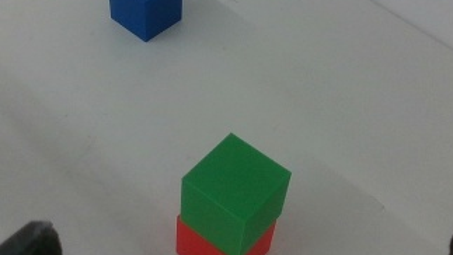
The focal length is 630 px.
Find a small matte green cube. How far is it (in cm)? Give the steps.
Location: (234, 182)
Opposite edges: (202, 234), (263, 154)
Size in pixels = √((263 - 202)² + (234 - 154)²) = 101 px
True size ≈ 6.6 cm
Depth = focal length × true size / size in pixels = 630 × 6.6 / 101 = 41.2 cm
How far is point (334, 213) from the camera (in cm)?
49.9
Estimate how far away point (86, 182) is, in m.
0.499
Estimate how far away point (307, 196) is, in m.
0.508
